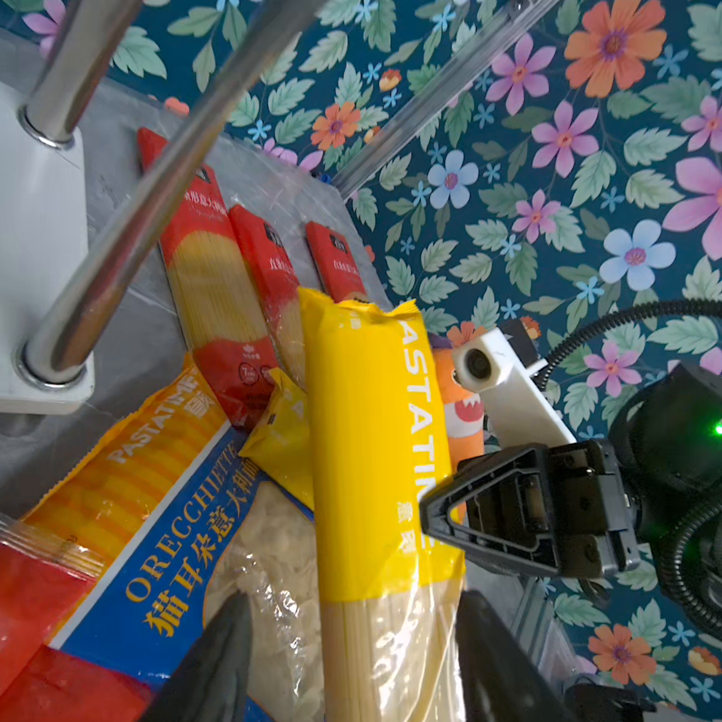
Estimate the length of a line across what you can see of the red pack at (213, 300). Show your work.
Physical size ≈ 7.6 cm
Opposite edges: (179, 312), (253, 287)
Size in pixels = sqrt((253 - 179)^2 + (312 - 287)^2) = 78 px
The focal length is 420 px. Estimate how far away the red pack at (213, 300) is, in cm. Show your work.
Depth = focal length * physical size / size in pixels = 420 * 7.6 / 78 = 40.9 cm
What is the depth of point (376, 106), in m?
0.69
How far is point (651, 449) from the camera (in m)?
0.26
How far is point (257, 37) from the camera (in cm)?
10.6
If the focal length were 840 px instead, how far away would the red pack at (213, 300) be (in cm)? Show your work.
Depth = focal length * physical size / size in pixels = 840 * 7.6 / 78 = 81.8 cm
